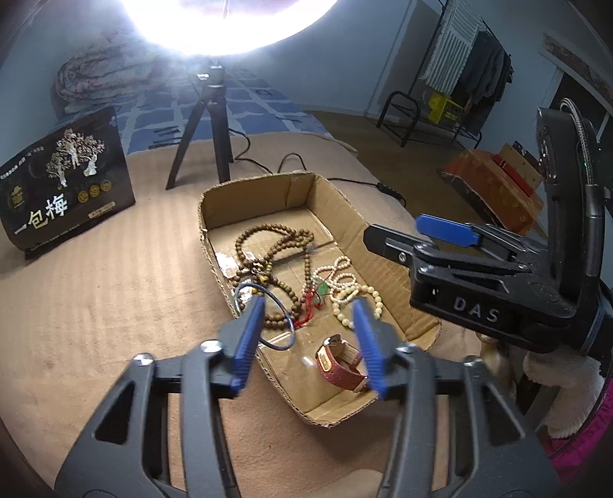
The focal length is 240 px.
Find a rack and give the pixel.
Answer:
[422, 115]

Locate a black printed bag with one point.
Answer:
[64, 184]

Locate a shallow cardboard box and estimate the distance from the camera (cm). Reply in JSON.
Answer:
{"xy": [333, 199], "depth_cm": 31.1}

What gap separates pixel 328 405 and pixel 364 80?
7.009 ft

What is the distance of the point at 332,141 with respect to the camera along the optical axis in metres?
0.565

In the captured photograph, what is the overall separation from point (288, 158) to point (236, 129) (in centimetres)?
18.4

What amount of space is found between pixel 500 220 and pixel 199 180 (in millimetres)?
1631

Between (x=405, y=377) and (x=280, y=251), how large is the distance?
227mm

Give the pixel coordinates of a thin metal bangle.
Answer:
(285, 339)

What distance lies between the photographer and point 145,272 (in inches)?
9.08

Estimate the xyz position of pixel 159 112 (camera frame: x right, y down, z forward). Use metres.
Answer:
(-0.446, -0.394, 0.536)

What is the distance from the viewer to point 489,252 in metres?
0.141

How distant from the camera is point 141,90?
0.630 meters

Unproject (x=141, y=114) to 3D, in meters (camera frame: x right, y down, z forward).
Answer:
(-0.502, -0.388, 0.511)

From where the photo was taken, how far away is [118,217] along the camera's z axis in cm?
26.5

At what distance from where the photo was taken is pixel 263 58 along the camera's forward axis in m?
1.203

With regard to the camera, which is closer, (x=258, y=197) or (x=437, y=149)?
(x=258, y=197)

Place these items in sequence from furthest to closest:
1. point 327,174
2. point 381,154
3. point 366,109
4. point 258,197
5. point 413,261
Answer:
point 366,109 → point 381,154 → point 327,174 → point 258,197 → point 413,261

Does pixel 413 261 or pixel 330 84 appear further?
pixel 330 84

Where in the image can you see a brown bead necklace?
(275, 239)

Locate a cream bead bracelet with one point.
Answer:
(344, 290)

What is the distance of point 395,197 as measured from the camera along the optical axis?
481mm

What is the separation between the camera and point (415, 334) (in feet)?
0.782
